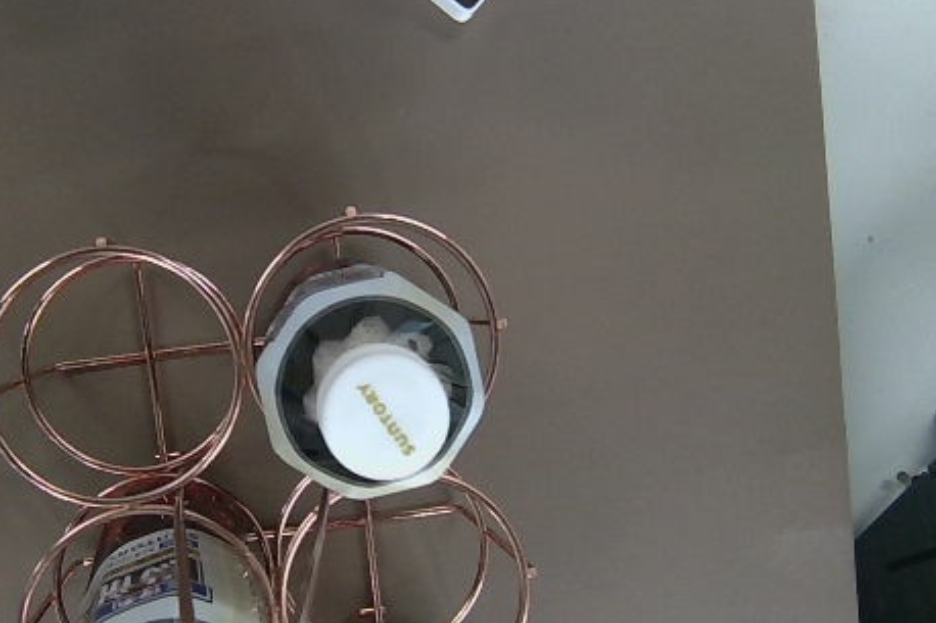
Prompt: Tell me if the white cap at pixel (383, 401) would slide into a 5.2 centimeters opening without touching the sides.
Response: Yes

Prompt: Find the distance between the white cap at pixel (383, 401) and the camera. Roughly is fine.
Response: 24 centimeters

